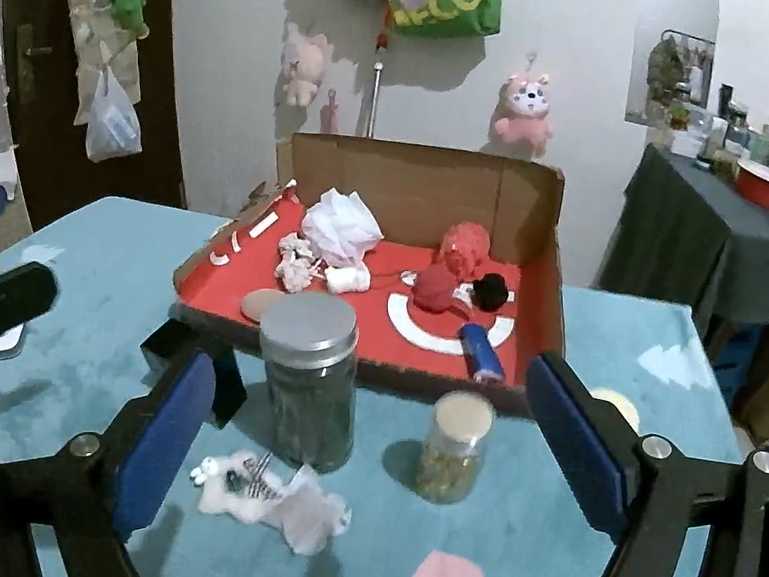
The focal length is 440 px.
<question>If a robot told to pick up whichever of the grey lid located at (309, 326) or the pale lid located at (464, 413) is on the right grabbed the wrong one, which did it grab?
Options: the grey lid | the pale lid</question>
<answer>the grey lid</answer>
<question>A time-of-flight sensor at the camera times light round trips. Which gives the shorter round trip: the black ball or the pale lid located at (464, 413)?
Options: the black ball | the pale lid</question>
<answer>the pale lid</answer>
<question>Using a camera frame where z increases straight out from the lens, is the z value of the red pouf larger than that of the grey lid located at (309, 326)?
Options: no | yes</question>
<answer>yes</answer>
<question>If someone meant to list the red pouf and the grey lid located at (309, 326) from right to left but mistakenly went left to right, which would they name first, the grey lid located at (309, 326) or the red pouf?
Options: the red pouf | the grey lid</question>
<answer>the grey lid</answer>
